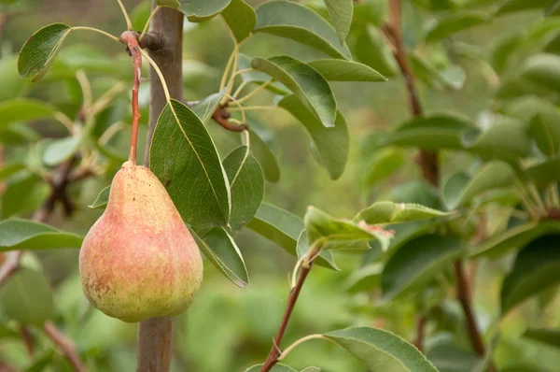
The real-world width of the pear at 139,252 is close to sixty-seven millimetres.
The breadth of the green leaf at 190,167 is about thirty-nine millimetres.
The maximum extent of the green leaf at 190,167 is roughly eighty millimetres.
